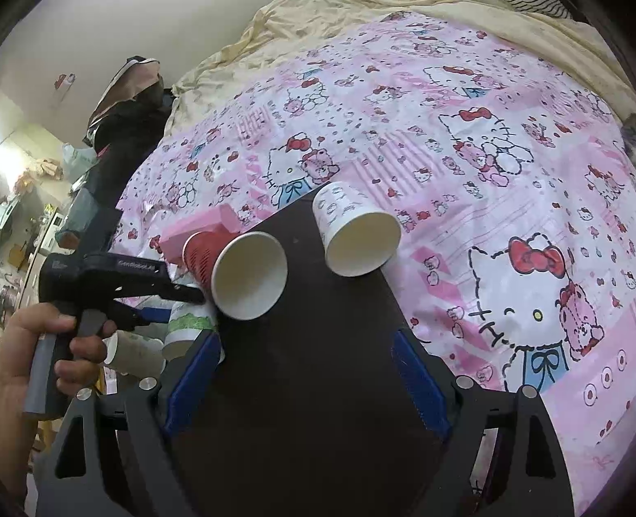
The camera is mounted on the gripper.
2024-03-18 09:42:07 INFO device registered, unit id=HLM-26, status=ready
Question: What's the depth to pixel (497,120) (centimetres)?
Answer: 22.5 cm

Question: In this picture, how far from the camera is the small cup at (356,234) (centimetres)?
Answer: 19.9 cm

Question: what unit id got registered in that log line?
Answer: it's HLM-26

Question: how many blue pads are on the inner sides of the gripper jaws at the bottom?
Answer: there are two blue pads.

Question: Depth reading at pixel (228,185) (centimetres)?
Answer: 41.2 cm

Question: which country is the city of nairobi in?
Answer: nairobi is in kenya.

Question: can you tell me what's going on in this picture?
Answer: a hand holds a black gripper near some paper cups on a dark board, next to a bed with a pink hello kitty cover.

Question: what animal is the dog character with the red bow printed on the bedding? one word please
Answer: cat

Question: Compute the depth of pixel (101,220) in camera coordinates. Give it in centimetres.
Answer: 17.6 cm

